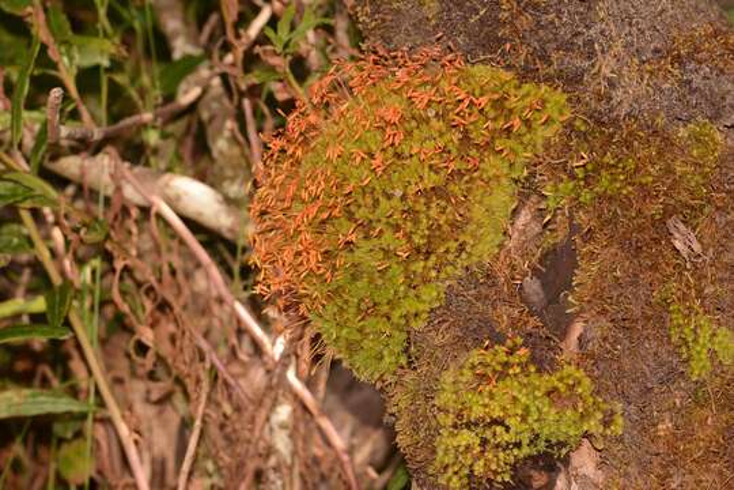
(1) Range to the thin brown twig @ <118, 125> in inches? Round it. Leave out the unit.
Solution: 19
